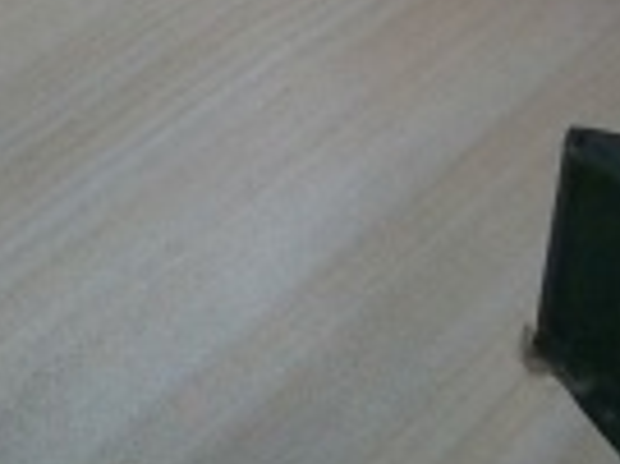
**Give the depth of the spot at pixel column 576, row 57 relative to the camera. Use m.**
Seen from the camera, the spot at pixel column 576, row 57 lies at a depth of 0.171 m.

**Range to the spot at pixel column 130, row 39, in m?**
Relative to the camera, the spot at pixel column 130, row 39 sits at a depth of 0.159 m.

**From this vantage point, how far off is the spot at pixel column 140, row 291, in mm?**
Relative to the camera, the spot at pixel column 140, row 291 sits at a depth of 137 mm.

